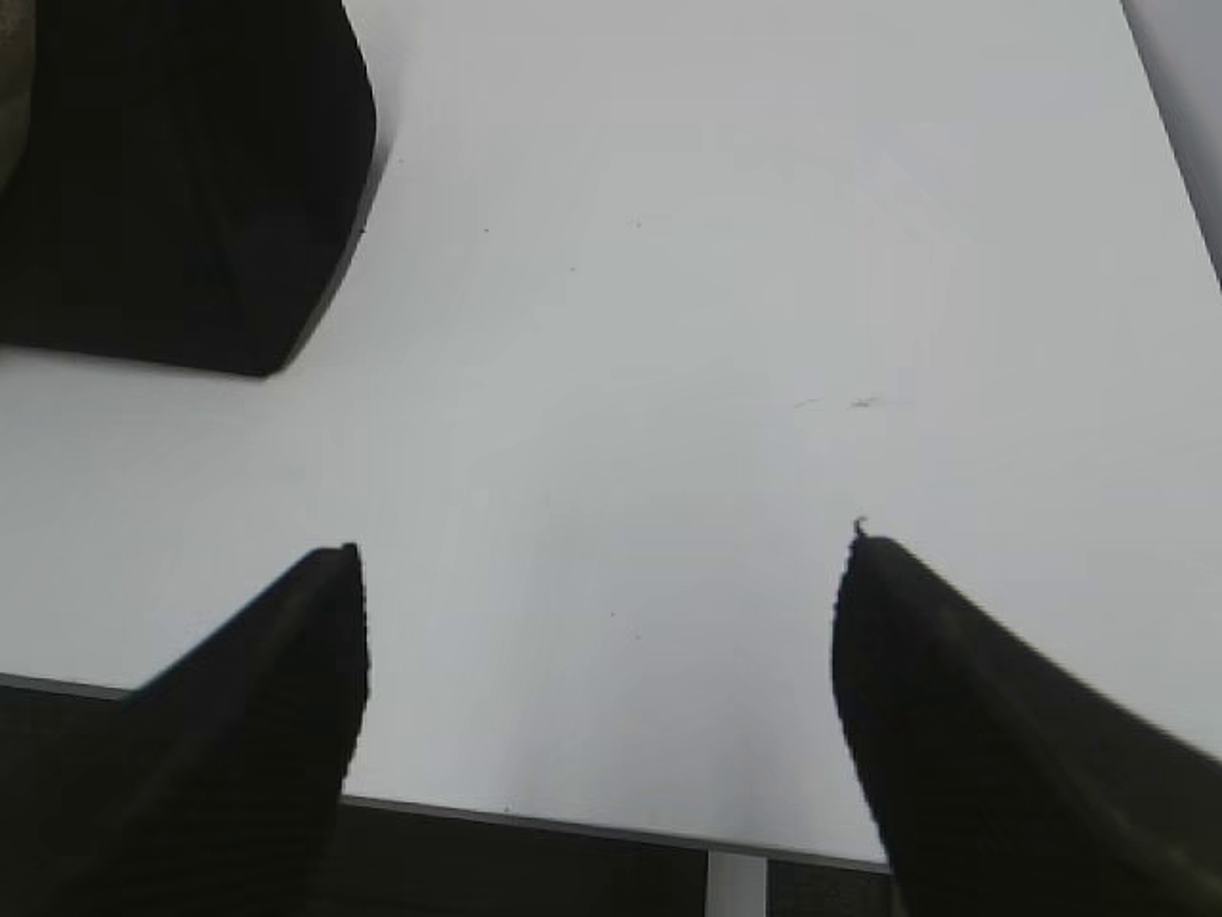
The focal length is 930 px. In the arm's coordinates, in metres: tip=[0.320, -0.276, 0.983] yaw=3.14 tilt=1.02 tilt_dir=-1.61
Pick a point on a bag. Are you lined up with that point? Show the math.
Bag: at (184, 172)
Going straight down, the gripper lands at: (560, 877)
Gap right in the picture ≈ -0.125 m
Gap up in the picture ≈ 0.194 m
Picture right, in the arm's axes = (cos(yaw), sin(yaw)) = (cos(3.14), sin(3.14)) = (-1.000, 0.002)
Picture up, in the arm's axes = (-sin(yaw), cos(yaw)) = (-0.002, -1.000)
Move = gap right × picture right + gap up × picture up = -0.125 × (-1.000, 0.002) + 0.194 × (-0.002, -1.000) = (0.125, -0.194) m
Goal = tip + move = (0.320, -0.276) + (0.125, -0.194) = (0.445, -0.470) m
Distance to move = √(0.125² + (-0.194)²) = 0.231 m
Lined up (within 0.02 m)? 0.231 ≥ 0.02, so no
